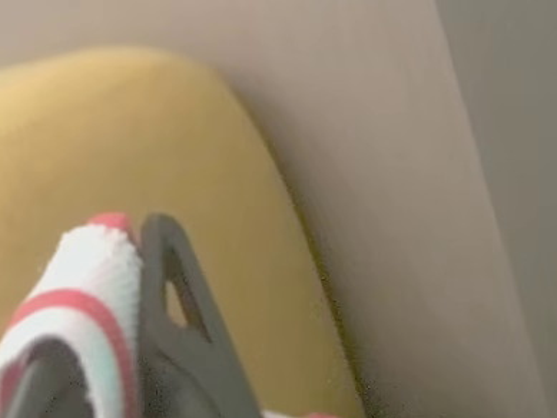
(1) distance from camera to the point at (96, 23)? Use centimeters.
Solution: 82.4 centimeters
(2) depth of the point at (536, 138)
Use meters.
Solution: 0.479 meters
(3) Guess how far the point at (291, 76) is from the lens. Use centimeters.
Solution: 56.1 centimeters
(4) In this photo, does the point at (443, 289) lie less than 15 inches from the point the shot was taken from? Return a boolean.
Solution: false
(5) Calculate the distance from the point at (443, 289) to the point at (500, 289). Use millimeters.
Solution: 50 millimeters
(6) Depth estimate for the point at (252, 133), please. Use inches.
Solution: 22.4 inches
